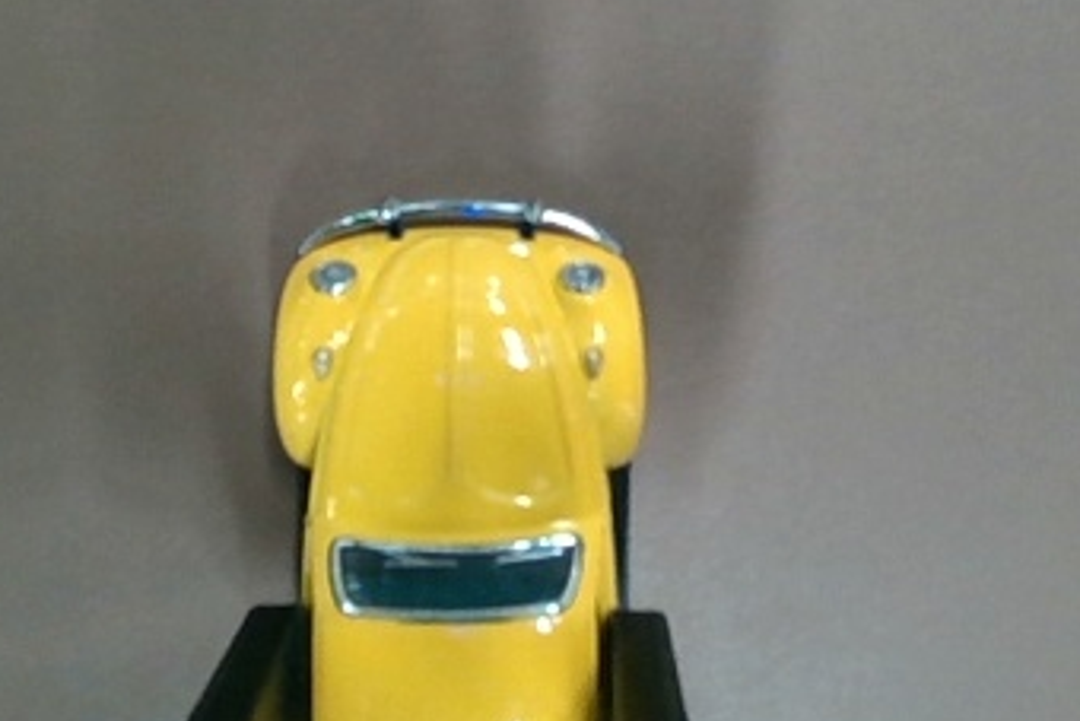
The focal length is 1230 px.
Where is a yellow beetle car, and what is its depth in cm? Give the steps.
Position in the image: (449, 595)
Endpoints: (303, 593), (617, 593)
Size in pixels = 617 - 303 = 314 px
Real size ≈ 3.8 cm
Distance = focal length × real size / size in pixels = 1230 × 3.8 / 314 = 14.9 cm
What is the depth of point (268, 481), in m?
0.168
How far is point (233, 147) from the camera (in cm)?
16.0
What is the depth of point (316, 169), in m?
0.161
